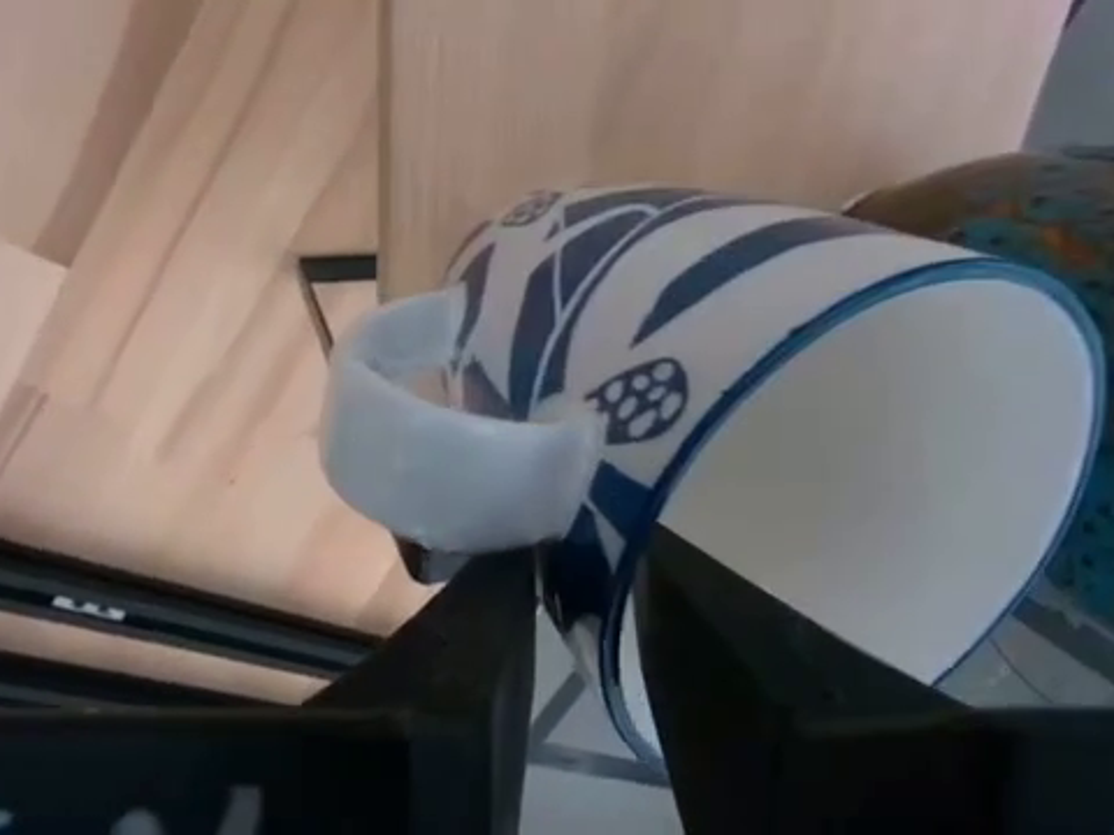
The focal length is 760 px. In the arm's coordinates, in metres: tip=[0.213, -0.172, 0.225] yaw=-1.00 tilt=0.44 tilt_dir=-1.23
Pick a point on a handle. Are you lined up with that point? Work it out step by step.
Handle: pixel (444, 453)
Spot straight below the gripper: (299, 234)
Offset right in the picture ≈ -0.019 m (measured in the arm's xy plane; from this camera angle, the point appears right of the landing spot)
Offset up in the picture ≈ 0.017 m (measured in the arm's xy plane; from this camera angle, the point appears below the landing spot)
Picture right, in the arm's axes = (cos(yaw), sin(yaw)) = (cos(-1.00), sin(-1.00)) = (0.540, -0.841)
Picture up, in the arm's axes = (-sin(yaw), cos(yaw)) = (0.841, 0.540)
Move = offset right × picture right + offset up × picture up = -0.019 × (0.540, -0.841) + 0.017 × (0.841, 0.540) = (0.004, 0.025) m
Goal = tip + move = (0.213, -0.172) + (0.004, 0.025) = (0.217, -0.147) m
Length of the move = √(0.004² + 0.025²) = 0.025 m
Lined up (within 0.02 m)? 0.025 ≥ 0.02, so no
